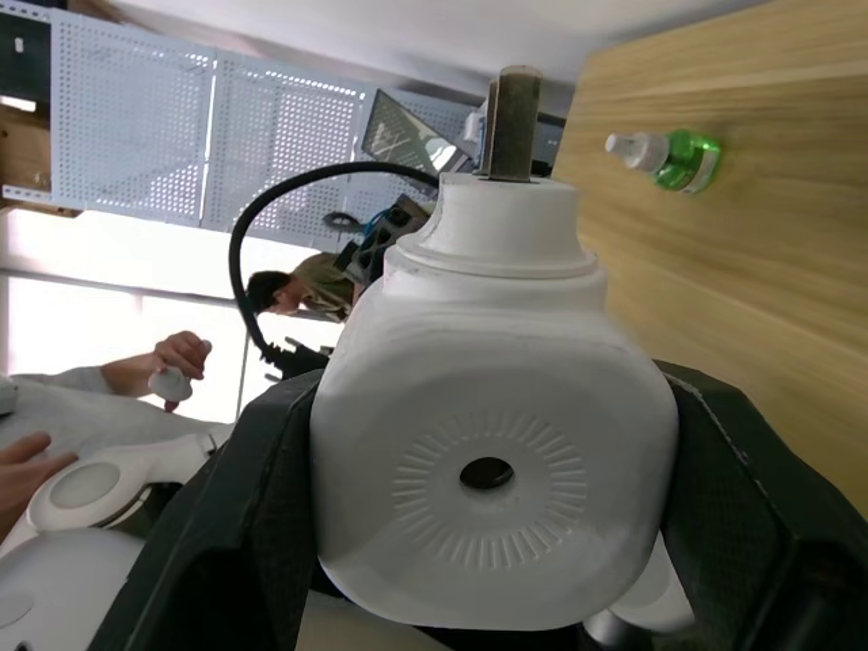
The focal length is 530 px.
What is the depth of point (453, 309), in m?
0.076
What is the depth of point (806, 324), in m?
0.273
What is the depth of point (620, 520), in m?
0.081
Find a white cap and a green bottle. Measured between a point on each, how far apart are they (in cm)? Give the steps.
White cap: at (643, 149), depth ≈ 37.0 cm
Green bottle: at (682, 159), depth ≈ 36.6 cm
Gap across the image ≈ 2.7 cm
Depth gap = 37.0 - 36.6 = 0.4 cm
Distance = sqrt(gap across the image^2 + depth gap^2) = sqrt(2.7^2 + 0.4^2) = 2.7 cm
